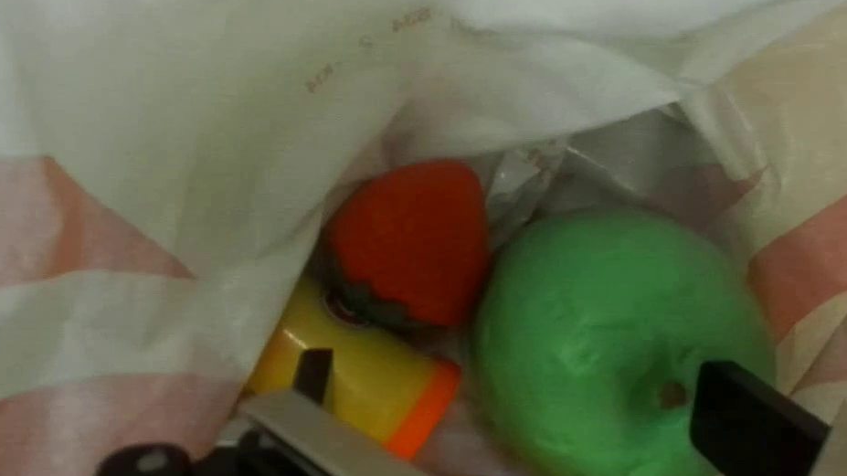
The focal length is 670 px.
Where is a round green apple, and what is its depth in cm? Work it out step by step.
Location: (605, 342)
Edge pixels: (540, 474), (690, 229)
Size in the image = √((690 - 540)² + (474 - 229)²) = 287 px
Actual size ≈ 7.5 cm
Depth = focal length · actual size / size in the image = 670 · 7.5 / 287 = 17.5 cm
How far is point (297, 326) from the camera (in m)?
0.178
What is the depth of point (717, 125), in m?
0.183
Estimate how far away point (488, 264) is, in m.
0.192
